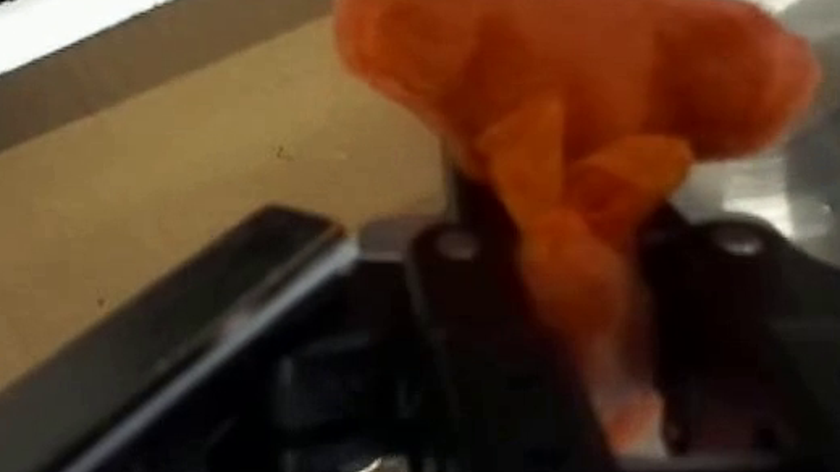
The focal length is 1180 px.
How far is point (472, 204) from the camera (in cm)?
13.8
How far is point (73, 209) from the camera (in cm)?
31.7
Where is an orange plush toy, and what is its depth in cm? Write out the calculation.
Pixel: (590, 75)
Edge pixels: (500, 202), (765, 14)
Apparent size = √((765 - 500)² + (202 - 14)²) = 325 px
True size ≈ 4.1 cm
Depth = focal length · true size / apparent size = 1180 · 4.1 / 325 = 14.9 cm
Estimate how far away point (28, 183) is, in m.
0.318
